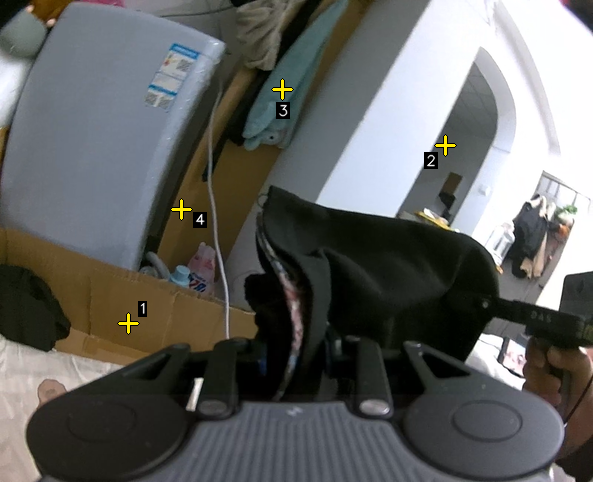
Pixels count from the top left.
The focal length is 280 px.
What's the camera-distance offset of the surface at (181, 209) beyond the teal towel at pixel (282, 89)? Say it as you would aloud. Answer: one hundred seventy millimetres
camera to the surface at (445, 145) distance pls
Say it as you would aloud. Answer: three thousand one hundred fifty-eight millimetres
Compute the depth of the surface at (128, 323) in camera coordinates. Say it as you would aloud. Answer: five hundred seventy-nine millimetres
